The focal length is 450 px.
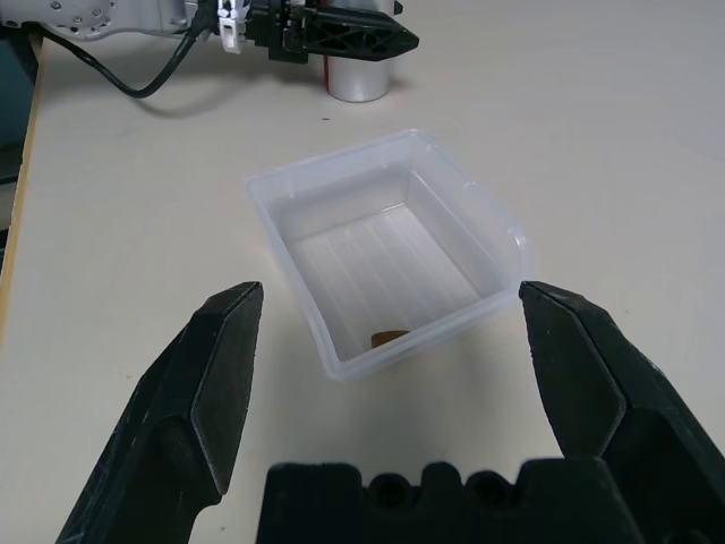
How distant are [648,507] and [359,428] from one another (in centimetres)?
10.4

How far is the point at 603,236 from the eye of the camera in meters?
0.23

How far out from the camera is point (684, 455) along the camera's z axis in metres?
0.07

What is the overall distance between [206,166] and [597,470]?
25.8cm

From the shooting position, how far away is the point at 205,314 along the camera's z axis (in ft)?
0.31

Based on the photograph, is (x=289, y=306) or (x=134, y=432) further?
(x=289, y=306)

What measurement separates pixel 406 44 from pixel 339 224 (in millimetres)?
141

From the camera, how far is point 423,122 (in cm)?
30.1

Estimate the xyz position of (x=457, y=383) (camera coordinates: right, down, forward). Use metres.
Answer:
(0.041, 0.044, 0.177)

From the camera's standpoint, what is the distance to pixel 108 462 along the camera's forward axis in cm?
6.5

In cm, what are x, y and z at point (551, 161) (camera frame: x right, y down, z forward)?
(12.2, -6.9, 27.3)

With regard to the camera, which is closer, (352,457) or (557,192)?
(352,457)

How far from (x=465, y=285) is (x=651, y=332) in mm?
82

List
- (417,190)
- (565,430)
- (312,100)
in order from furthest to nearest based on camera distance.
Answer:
(312,100)
(417,190)
(565,430)

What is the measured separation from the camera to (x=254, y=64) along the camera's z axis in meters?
0.36

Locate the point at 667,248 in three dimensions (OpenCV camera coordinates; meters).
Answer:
(0.160, -0.013, 0.225)

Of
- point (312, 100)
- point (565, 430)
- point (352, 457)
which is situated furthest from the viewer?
point (312, 100)

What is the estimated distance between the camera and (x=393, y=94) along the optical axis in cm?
32.8

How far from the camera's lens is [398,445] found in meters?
0.16

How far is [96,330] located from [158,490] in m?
0.15

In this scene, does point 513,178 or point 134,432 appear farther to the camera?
point 513,178

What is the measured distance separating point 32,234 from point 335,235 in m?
0.16

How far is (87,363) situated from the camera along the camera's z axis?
181 millimetres
